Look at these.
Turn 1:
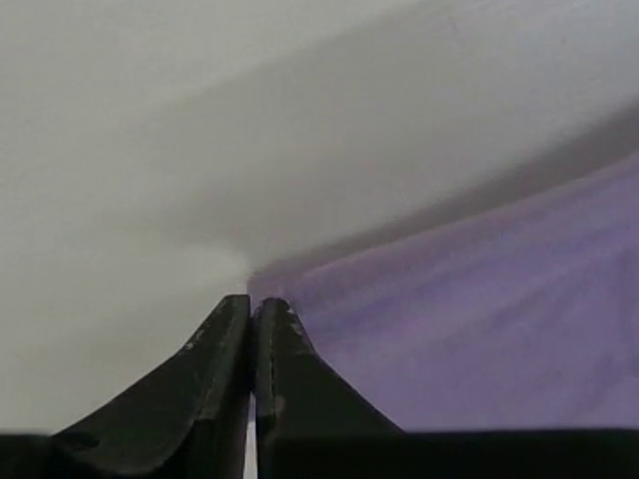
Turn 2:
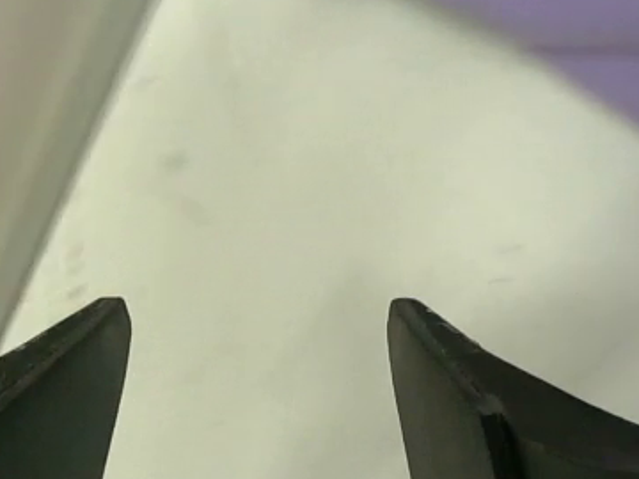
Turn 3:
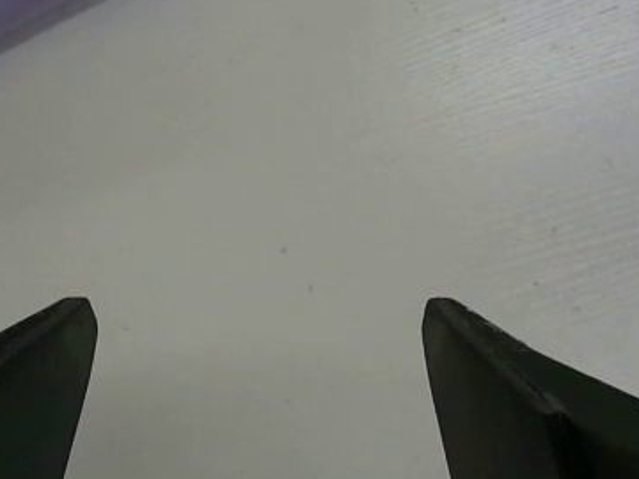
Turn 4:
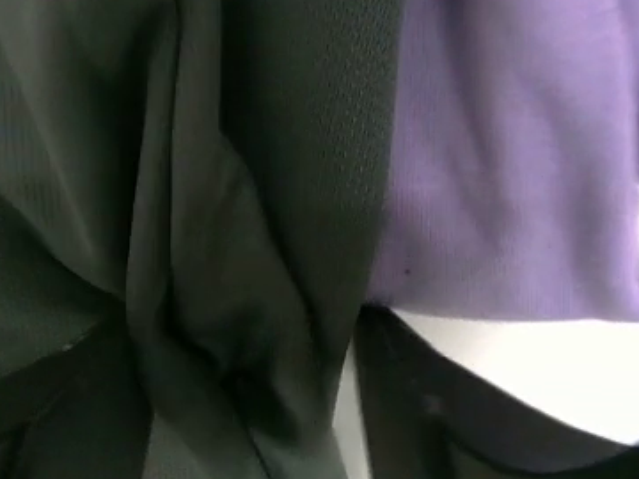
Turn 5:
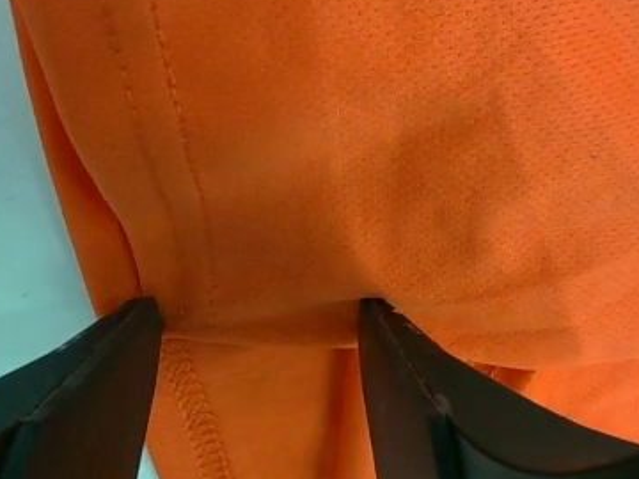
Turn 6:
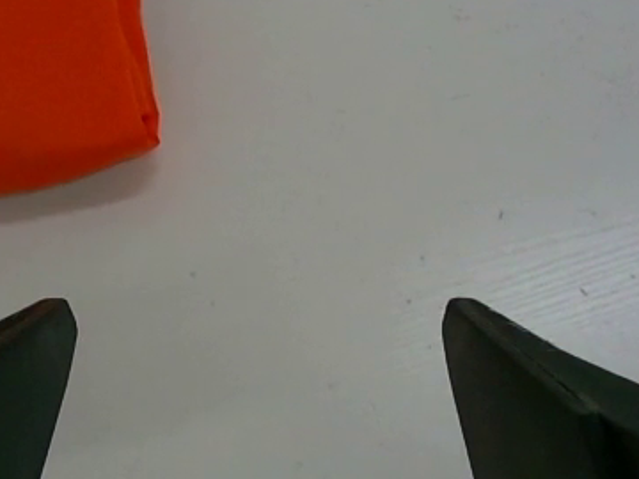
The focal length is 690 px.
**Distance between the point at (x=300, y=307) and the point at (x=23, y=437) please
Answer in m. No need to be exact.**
Roughly 0.29 metres.

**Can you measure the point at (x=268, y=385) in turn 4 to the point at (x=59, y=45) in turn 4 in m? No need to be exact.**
Roughly 0.07 metres.

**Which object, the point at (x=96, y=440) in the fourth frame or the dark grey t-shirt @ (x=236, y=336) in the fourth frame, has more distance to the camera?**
The dark grey t-shirt @ (x=236, y=336) in the fourth frame.

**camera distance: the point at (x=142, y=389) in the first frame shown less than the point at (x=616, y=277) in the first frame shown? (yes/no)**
Yes.

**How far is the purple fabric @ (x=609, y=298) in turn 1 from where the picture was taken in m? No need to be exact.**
Roughly 0.24 metres.

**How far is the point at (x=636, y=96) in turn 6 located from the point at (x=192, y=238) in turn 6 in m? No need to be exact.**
Roughly 0.29 metres.

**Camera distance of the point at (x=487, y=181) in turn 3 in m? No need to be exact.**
Roughly 0.37 metres.

